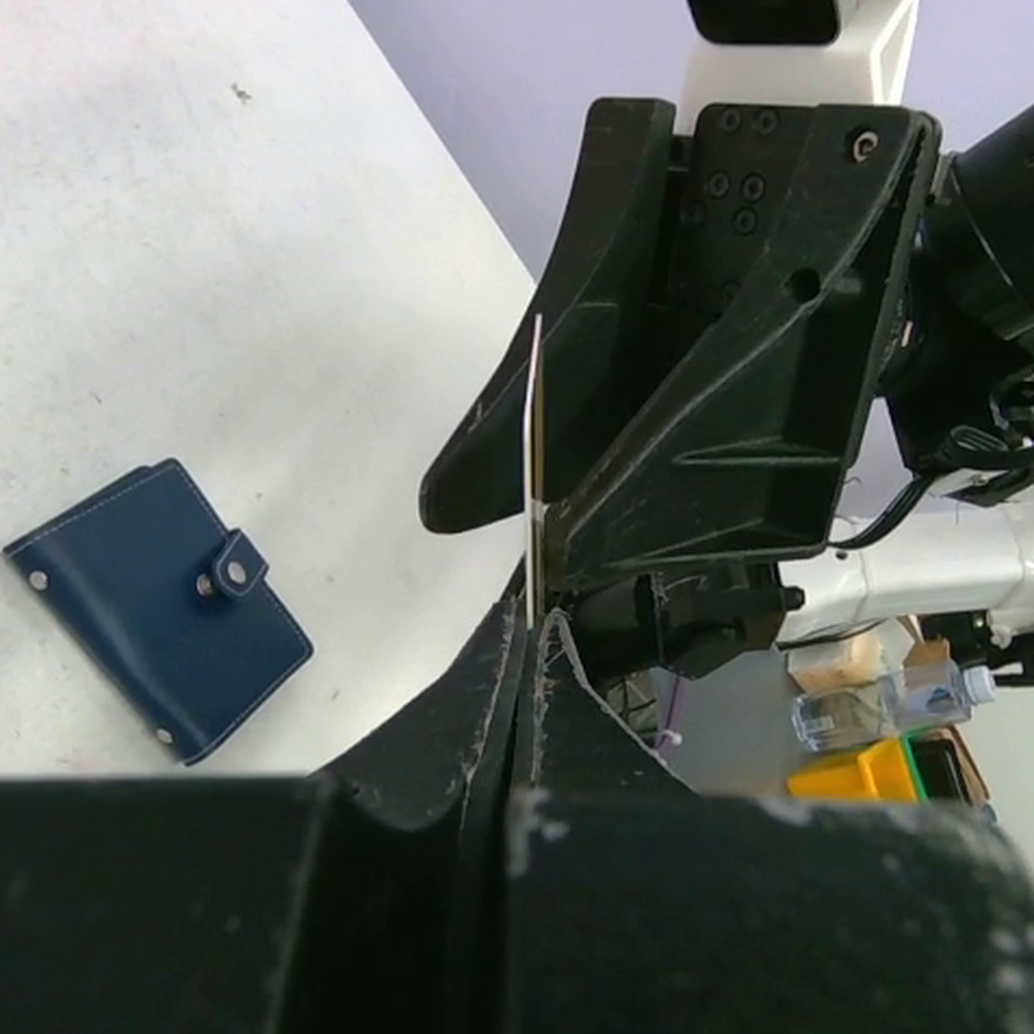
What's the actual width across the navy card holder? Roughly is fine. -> About 10 cm.
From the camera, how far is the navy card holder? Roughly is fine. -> About 33 cm.
